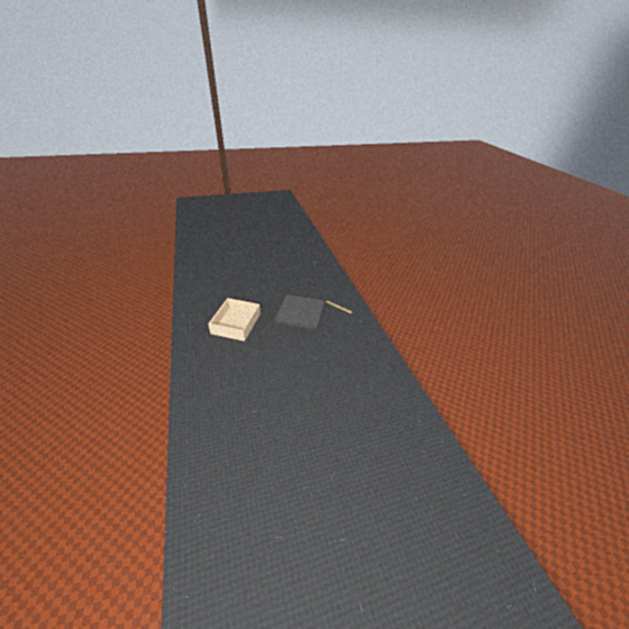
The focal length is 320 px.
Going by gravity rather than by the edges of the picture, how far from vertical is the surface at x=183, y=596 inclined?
90°

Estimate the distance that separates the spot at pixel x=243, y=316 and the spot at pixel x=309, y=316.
17 centimeters

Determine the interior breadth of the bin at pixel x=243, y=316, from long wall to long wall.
8 centimeters

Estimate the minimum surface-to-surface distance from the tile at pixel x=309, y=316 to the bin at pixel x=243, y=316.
5 centimeters

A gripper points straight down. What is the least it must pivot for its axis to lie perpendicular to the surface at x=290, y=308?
0°

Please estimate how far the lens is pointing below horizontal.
41°

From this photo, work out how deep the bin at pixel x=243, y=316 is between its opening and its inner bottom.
3 centimeters

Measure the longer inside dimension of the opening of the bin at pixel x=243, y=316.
10 centimeters

